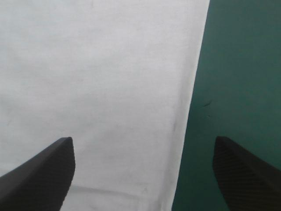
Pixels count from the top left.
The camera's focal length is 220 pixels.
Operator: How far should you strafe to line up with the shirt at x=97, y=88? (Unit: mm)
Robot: Left by 39 mm
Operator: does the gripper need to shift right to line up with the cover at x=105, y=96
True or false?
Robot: False
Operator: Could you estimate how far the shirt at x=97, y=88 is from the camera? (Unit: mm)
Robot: Roughly 190 mm
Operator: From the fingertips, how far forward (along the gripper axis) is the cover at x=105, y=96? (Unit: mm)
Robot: Roughly 76 mm
